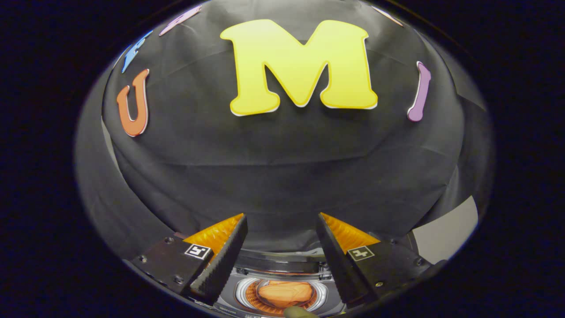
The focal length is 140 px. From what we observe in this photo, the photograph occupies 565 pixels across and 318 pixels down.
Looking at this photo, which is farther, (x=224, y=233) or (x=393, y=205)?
(x=393, y=205)

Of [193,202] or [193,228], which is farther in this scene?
[193,228]

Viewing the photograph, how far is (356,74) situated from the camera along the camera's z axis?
0.245m

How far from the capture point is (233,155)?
387 mm

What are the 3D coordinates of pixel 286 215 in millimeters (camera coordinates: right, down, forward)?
(1, 270, 572)

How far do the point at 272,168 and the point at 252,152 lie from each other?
79 mm

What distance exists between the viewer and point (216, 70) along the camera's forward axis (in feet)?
0.776

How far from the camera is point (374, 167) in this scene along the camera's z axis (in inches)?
16.95

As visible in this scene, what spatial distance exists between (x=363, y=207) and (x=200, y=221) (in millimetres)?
885

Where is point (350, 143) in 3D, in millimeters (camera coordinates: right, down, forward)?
(180, -55, 372)

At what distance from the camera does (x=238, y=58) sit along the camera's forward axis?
0.222 metres

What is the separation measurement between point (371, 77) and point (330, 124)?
195mm

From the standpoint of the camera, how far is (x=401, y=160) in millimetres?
419

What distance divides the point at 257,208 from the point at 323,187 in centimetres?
28.1

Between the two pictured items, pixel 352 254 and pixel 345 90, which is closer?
pixel 352 254

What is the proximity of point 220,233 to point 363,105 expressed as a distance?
390 mm

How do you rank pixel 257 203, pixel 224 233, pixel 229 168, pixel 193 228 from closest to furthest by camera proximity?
pixel 224 233, pixel 229 168, pixel 257 203, pixel 193 228

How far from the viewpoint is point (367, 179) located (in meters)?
0.460

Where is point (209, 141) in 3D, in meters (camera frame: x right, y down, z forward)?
(-0.216, -0.061, 0.357)

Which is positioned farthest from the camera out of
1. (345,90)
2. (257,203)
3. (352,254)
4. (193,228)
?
(193,228)

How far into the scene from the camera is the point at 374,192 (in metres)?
0.510

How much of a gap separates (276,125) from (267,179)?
202 millimetres

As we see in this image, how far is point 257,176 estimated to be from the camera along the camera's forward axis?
17.21 inches
